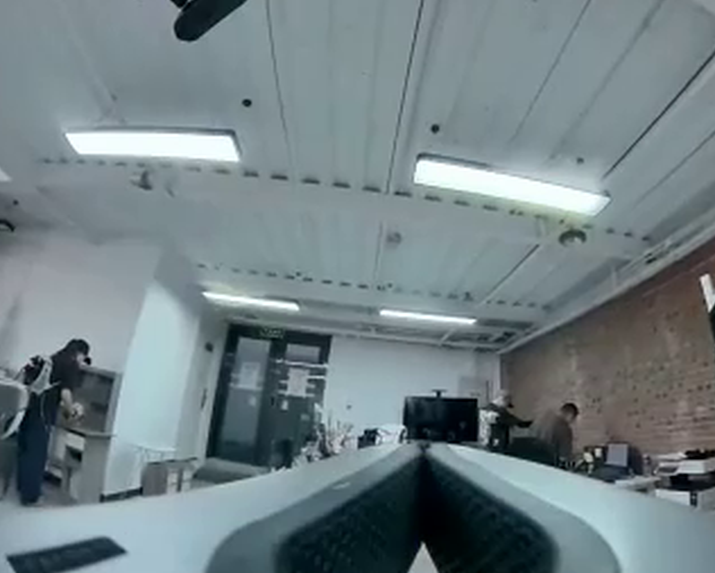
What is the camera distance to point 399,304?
4524mm

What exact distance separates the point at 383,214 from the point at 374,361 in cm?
327.2

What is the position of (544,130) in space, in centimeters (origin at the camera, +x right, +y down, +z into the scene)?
(111.6, -97.3, 176.7)

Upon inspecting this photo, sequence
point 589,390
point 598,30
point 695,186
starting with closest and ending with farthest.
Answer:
point 598,30
point 695,186
point 589,390

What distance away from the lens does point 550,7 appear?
112.0cm

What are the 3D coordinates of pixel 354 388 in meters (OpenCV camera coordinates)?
(-0.078, 1.572, 5.220)

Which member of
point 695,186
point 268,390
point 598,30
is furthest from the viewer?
point 268,390

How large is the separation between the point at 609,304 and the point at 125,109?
15.347ft

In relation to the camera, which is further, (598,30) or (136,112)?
(136,112)

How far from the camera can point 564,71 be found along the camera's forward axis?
1.38 metres

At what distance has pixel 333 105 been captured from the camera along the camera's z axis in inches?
76.47

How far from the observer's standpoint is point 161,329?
13.102 feet

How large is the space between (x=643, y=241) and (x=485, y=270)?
1712 millimetres

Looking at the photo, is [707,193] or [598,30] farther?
[707,193]

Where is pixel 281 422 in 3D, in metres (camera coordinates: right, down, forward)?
(-1.217, 2.096, 5.204)

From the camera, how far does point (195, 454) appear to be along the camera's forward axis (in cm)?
506.0

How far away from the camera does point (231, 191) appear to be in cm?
268.2

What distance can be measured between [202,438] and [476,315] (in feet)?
14.99

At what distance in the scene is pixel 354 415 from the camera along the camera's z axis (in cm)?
506.1

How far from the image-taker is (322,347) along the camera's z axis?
554.7cm

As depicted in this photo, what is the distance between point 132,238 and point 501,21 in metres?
4.32

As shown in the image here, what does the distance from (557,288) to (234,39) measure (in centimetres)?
407.9

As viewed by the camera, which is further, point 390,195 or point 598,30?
point 390,195
